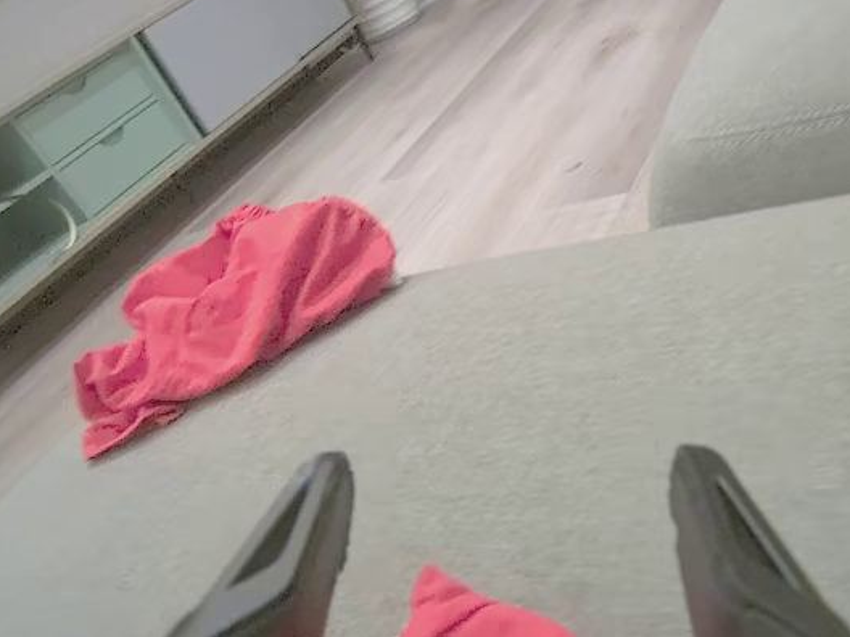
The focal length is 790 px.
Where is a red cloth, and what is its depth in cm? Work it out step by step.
Location: (287, 264)
Edges: (76, 393), (370, 213)
Apparent size = √((370 − 76)² + (393 − 213)²) = 345 px
Physical size ≈ 20.7 cm
Distance = focal length × physical size ÷ apparent size = 790 × 20.7 ÷ 345 = 47.4 cm
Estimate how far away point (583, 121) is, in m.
1.625
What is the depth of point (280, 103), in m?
3.124
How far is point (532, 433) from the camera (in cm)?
29.3
